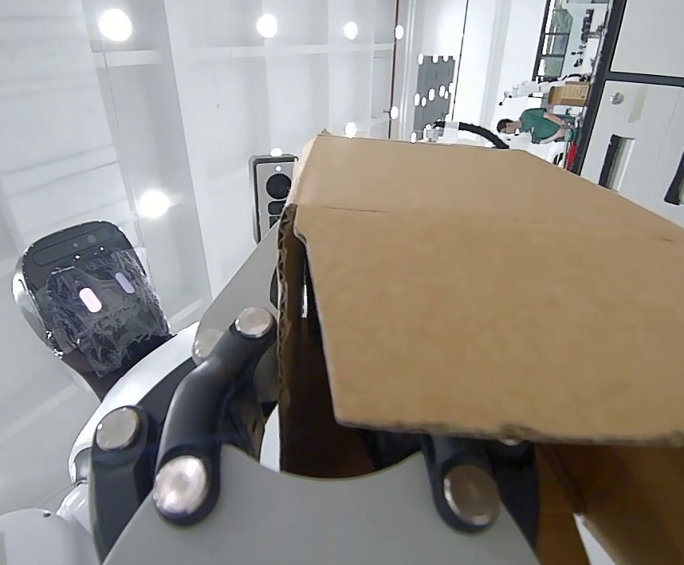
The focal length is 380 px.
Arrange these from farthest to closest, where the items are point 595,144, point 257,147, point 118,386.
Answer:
point 257,147
point 595,144
point 118,386

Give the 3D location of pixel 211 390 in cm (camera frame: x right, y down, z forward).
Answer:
(-2.5, 2.1, 7.6)

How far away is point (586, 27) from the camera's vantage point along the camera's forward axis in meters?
5.04

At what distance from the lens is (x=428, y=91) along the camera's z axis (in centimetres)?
636.9

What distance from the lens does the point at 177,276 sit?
14.516 feet

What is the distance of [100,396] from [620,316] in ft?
2.03

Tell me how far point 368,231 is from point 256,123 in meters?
4.82

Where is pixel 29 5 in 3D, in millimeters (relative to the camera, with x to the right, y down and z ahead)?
(-2454, -2124, 2580)

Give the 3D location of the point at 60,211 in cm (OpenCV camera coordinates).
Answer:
(-247.2, -59.9, 323.5)

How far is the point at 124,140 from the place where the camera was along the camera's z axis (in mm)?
3643

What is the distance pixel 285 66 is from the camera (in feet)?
14.58

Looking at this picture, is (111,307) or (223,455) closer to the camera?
(223,455)

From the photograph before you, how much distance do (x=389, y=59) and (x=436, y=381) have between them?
7223mm

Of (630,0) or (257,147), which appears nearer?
(630,0)

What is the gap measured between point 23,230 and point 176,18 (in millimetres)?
2402

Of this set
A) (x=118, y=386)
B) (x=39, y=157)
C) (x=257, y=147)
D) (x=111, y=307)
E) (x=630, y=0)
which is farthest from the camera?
(x=257, y=147)

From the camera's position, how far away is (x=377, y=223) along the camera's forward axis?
95mm

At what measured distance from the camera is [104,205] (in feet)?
11.54

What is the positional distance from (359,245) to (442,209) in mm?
28

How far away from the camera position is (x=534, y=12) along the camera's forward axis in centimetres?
530.1

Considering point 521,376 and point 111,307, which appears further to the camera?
point 111,307

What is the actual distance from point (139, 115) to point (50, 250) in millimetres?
3969

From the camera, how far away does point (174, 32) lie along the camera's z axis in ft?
11.28
